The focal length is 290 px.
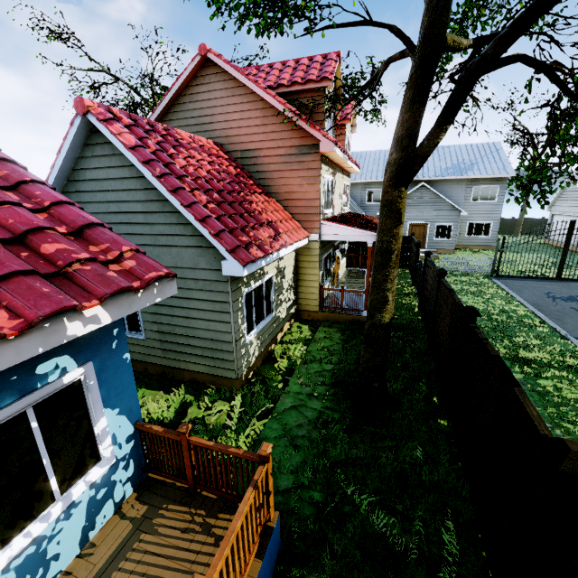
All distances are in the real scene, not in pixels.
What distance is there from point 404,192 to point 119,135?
586 centimetres

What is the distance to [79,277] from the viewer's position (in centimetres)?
263

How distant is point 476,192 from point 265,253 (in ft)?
85.7

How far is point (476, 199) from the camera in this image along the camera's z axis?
2542 cm

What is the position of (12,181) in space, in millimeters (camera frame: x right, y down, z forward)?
(-3180, -1240, 3320)

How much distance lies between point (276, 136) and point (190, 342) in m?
7.47

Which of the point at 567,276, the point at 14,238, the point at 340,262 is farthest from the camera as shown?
the point at 567,276

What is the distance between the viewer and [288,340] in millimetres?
9930

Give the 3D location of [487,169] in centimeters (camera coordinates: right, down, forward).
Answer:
(1692, -1022, 2467)

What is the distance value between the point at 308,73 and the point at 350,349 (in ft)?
30.1

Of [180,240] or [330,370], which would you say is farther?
[330,370]

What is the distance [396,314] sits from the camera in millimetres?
11797

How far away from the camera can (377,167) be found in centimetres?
2845

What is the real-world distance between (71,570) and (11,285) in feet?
10.5

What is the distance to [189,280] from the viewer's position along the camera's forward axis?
6.77m

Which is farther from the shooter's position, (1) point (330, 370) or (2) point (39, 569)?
(1) point (330, 370)

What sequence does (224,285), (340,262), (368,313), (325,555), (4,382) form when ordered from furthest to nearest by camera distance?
(340,262), (224,285), (368,313), (325,555), (4,382)

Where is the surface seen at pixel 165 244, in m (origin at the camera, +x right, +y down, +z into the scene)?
(-2.86, -1.04, 6.70)

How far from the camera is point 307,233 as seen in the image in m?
10.4

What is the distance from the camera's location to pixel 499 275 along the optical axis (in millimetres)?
18125

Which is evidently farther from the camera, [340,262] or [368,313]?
[340,262]

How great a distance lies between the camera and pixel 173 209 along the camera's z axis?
638 centimetres

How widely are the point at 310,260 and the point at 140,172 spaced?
6.28m
